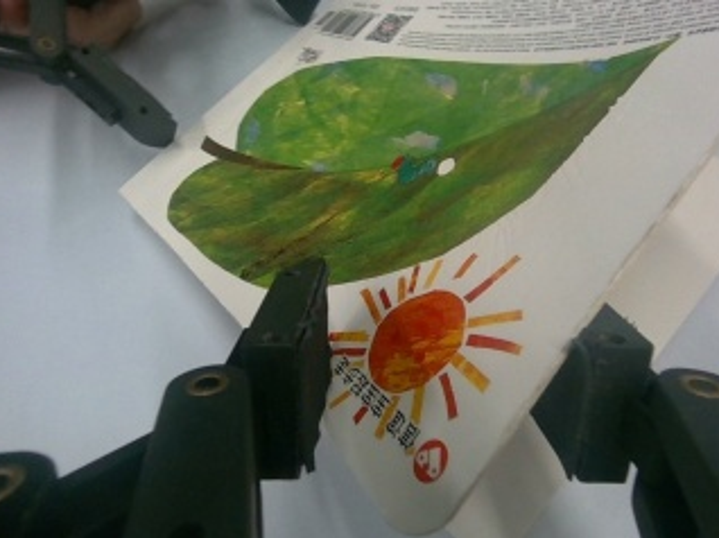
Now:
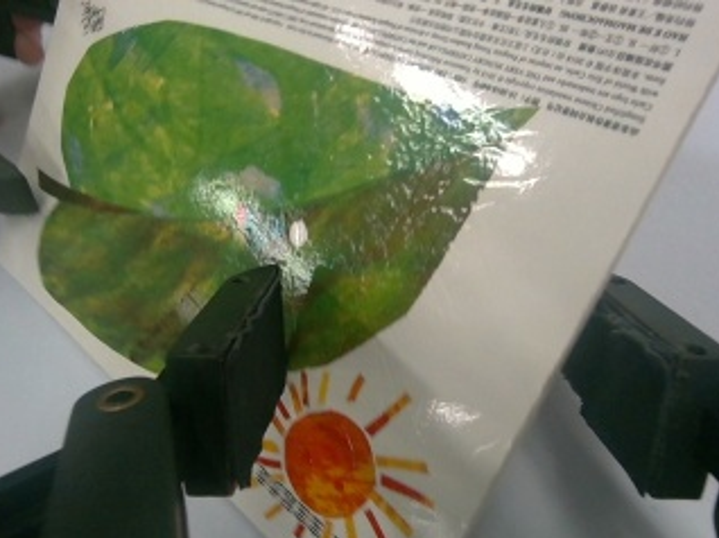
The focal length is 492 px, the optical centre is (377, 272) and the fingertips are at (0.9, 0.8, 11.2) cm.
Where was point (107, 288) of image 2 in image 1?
[240, 222]
